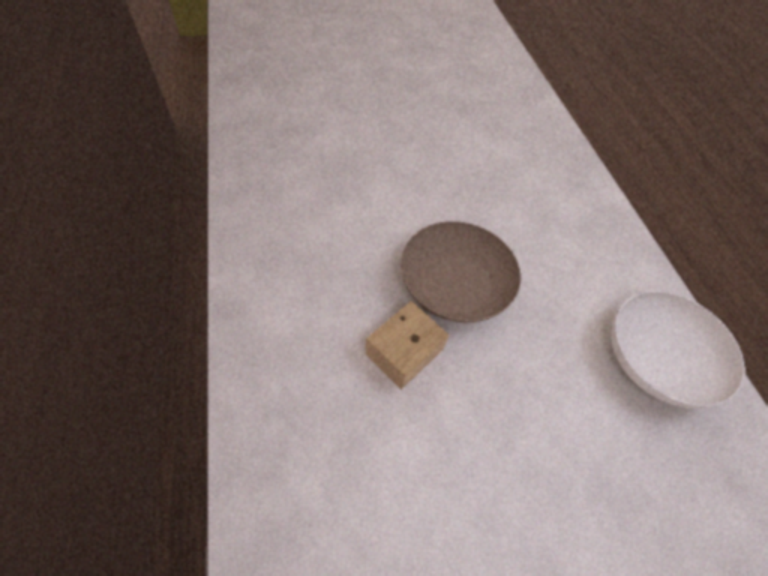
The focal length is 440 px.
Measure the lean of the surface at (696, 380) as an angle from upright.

58°.

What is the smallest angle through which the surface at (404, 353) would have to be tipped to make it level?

0°.

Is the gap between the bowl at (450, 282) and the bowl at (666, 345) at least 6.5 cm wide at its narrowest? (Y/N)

Y.

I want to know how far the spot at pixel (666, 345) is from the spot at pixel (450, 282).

24.9 cm.

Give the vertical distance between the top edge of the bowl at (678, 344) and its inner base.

3.9 cm.

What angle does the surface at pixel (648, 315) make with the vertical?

50°.

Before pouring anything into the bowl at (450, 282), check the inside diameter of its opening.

13.1 cm.

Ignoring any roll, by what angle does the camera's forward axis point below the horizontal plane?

57°.

